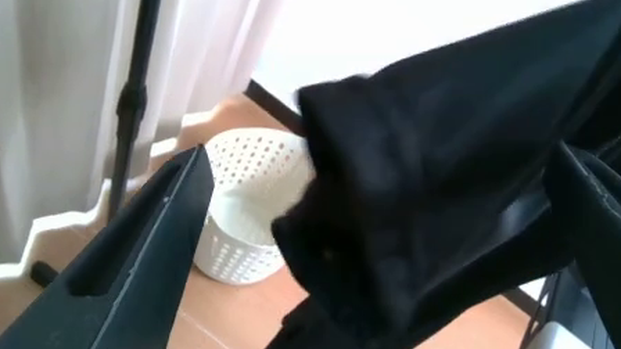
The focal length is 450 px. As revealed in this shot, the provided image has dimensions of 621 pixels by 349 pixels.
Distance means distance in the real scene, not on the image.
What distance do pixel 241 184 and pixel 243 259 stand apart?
1.012 ft

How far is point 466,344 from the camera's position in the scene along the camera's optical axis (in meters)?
1.539

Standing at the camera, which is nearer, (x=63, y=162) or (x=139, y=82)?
(x=139, y=82)

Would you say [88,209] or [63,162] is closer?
[63,162]

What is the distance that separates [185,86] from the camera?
50.25 inches

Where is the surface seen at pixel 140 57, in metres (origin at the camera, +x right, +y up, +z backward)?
(-0.188, 0.131, -0.520)

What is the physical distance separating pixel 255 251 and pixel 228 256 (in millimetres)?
101

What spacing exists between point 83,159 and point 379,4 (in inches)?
38.19

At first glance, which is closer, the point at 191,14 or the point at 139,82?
the point at 139,82

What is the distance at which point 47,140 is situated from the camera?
3.087 ft

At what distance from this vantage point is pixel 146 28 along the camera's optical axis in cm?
48.9

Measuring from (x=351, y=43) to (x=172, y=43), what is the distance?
0.739m

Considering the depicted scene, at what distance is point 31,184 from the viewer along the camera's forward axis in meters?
1.015

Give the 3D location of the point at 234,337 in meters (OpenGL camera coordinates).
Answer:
(-0.209, -0.456, -1.278)

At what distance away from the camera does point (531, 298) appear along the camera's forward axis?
5.481 feet

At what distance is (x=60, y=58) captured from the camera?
2.615 feet

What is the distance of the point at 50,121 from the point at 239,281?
2.224ft

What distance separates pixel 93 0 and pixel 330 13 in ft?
3.050

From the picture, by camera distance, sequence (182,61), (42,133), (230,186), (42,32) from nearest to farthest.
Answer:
(42,32)
(42,133)
(182,61)
(230,186)

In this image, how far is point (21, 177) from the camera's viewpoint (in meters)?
0.964

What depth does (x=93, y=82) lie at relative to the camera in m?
0.908

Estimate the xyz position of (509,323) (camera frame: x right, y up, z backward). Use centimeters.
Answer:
(76.4, -57.3, -166.4)

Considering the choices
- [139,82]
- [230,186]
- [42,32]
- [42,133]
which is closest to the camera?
[139,82]
